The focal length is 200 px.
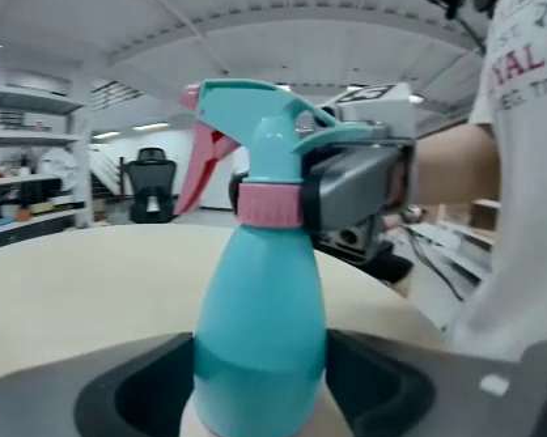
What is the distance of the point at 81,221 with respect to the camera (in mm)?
1828

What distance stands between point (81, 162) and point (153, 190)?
1.101m

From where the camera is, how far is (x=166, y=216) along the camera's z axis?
6.129 feet

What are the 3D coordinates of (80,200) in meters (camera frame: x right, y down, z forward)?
(-2.286, -0.265, 1.741)

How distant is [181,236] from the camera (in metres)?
0.495

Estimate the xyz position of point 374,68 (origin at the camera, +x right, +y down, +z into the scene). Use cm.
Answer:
(161.3, -236.3, 257.9)

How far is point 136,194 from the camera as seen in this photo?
1707 millimetres

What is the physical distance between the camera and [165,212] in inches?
73.19

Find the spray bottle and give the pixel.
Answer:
[257,347]

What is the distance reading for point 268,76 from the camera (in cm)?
316.8

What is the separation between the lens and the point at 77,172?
1.542m

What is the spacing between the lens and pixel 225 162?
520.4 cm

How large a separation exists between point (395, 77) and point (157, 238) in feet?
13.198

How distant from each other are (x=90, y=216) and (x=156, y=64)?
2.569 meters
